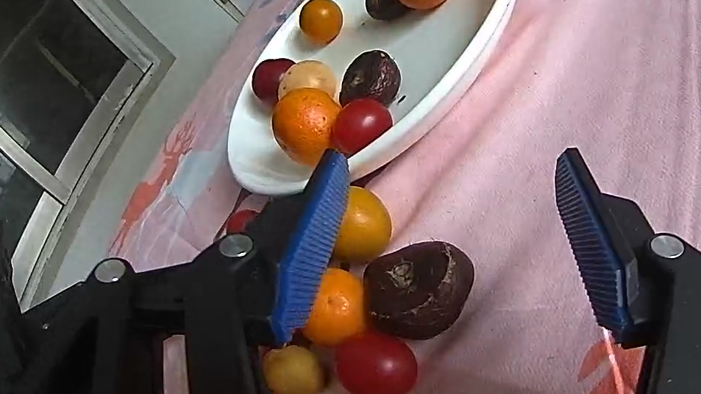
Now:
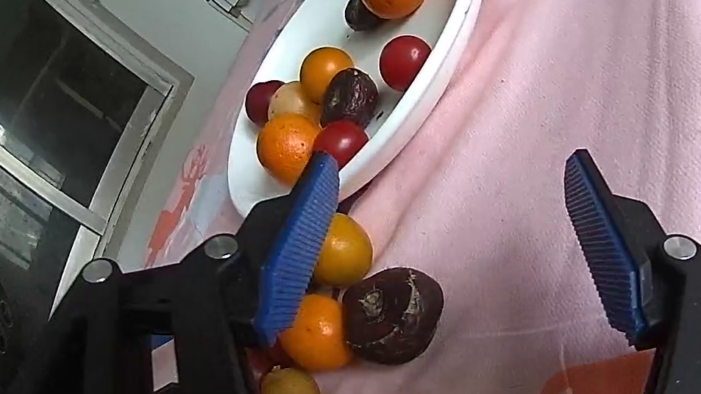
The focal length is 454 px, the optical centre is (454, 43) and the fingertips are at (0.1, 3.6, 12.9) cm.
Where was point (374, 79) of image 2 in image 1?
[397, 64]
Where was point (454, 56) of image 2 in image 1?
[491, 46]
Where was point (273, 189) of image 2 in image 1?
[285, 166]
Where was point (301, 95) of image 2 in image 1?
[316, 74]
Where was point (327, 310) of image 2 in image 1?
[348, 285]
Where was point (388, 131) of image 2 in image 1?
[417, 114]
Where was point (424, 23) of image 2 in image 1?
[453, 15]
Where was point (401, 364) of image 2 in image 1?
[428, 337]
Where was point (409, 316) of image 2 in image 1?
[445, 285]
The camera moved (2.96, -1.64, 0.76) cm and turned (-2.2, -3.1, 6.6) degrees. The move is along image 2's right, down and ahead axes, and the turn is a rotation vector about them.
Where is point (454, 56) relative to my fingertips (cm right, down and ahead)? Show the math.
Match in image 1: (491, 46)
Lens distortion: small
Corrected for the turn = (491, 46) rotated by (2.2, 3.1, -6.6) degrees = (515, 23)
Disparity in x = 515 - 454 = 61 px
Pixels from centre = 515 - 454 = 61 px
Depth = (focal length × move right - pixels from centre × move ahead) / disparity = (454 × 2.96 - 61 × 0.76) / 61 = (1343.84 - 46.36) / 61 = 1297.48 / 61 = 21.3 cm
Right of the camera = (x - centre x) × depth / focal length = (454 - 454) × 21.3 / 454 = 0.0 cm
Down from the camera = (y - centre y) × depth / focal length = (56 - 43) × 21.3 / 454 = 0.6 cm
Offset = (right, down, depth) - fingertips = (0.0, 0.6, 21.3) - (0.1, 3.6, 12.9) = (-0.1, -3.0, 8.4) cm
Between the fingers? no
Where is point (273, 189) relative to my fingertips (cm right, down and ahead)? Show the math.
Match in image 1: (285, 166)
Lens distortion: too large to triangulate
Depth ≈ 28.2 cm
Right of the camera ≈ -12.4 cm
Down from the camera ≈ 10.0 cm
Offset = (right, down, depth) - fingertips = (-12.4, 10.0, 28.2) - (0.1, 3.6, 12.9) = (-12.5, 6.4, 15.3) cm
Between the fingers? no
